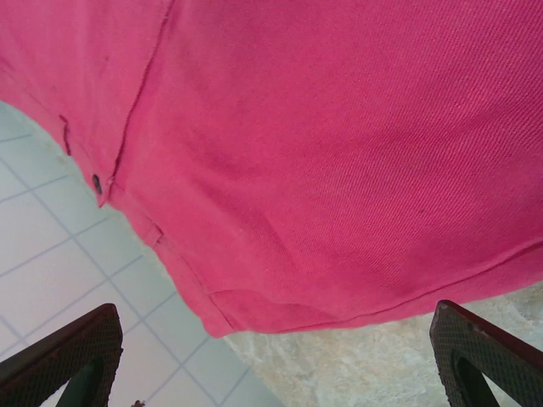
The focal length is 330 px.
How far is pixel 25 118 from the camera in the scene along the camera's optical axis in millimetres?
454

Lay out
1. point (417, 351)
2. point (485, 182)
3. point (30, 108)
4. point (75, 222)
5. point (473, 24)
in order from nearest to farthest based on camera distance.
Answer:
point (473, 24) → point (485, 182) → point (417, 351) → point (30, 108) → point (75, 222)

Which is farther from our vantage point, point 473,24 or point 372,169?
point 372,169

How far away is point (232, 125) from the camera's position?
0.214 metres

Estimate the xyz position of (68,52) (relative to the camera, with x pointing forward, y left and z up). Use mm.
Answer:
(276, 170, 130)

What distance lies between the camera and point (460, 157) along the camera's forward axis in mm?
147

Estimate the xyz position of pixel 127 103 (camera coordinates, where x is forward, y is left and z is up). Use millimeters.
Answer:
(262, 113, 82)

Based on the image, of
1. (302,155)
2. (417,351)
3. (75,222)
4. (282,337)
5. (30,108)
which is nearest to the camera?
(302,155)

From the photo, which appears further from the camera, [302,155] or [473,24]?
[302,155]

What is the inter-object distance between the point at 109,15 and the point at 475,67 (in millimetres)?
232

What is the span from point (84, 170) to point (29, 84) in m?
0.102

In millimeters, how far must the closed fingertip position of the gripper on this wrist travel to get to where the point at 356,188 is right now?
106

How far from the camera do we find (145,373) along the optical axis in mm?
367

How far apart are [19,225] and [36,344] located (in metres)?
0.410

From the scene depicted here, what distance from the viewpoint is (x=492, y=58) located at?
12.5 centimetres

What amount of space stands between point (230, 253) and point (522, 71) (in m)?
0.216

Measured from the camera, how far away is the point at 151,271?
0.436 meters

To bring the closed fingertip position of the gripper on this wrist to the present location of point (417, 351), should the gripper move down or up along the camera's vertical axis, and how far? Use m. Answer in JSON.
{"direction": "down", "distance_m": 0.062}

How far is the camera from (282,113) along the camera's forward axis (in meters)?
0.190

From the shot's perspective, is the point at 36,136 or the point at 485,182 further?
the point at 36,136

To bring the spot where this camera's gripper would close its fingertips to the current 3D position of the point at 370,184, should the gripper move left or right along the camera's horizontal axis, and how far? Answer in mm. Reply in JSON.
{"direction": "right", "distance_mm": 51}

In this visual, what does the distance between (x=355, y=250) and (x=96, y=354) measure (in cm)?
15.2

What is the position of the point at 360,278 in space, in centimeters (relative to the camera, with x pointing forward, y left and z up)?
(20.8, -5.6, -4.5)

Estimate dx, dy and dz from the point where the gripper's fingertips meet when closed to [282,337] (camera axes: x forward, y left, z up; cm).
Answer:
(19.9, -0.9, -8.3)

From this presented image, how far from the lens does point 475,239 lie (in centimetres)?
15.9

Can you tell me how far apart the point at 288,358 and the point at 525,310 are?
7.85 inches

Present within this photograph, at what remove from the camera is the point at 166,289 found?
43.2 centimetres
